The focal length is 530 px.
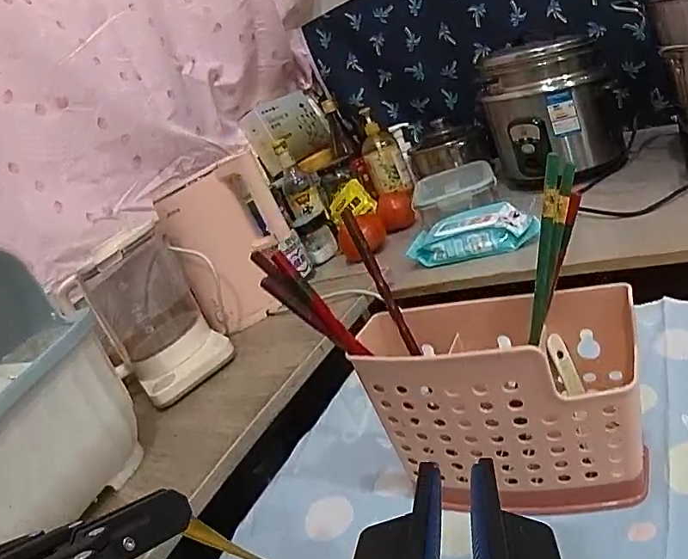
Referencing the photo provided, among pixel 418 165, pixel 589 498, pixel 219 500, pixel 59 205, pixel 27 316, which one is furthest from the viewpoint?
pixel 418 165

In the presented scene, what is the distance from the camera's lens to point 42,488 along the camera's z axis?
0.449 meters

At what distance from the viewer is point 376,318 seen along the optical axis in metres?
0.391

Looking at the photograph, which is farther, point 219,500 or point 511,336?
point 219,500

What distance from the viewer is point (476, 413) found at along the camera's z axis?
12.64 inches

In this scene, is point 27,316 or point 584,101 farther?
point 584,101

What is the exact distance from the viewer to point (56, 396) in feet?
1.571

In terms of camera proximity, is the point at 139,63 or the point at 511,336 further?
the point at 139,63

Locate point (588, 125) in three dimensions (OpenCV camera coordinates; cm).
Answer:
(40.7, -27.8, 82.7)

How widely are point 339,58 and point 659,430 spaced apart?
121.1 cm

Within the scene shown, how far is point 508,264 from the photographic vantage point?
27.17 inches

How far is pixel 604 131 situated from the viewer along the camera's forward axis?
84.2cm

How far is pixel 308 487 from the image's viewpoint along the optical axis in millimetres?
470

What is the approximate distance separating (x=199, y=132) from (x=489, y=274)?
0.690m

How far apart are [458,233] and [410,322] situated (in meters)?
0.399

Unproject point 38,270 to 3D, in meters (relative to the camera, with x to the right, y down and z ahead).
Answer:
(-0.479, -0.029, 0.730)

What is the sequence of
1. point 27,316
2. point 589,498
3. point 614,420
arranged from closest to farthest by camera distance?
point 614,420 → point 589,498 → point 27,316

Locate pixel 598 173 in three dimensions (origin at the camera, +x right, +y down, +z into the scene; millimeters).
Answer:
(443, -201, 862)

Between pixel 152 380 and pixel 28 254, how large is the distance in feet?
0.935

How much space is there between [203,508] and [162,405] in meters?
0.230

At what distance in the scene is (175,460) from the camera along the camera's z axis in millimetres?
545

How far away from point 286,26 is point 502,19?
523 millimetres

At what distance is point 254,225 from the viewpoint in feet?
2.722
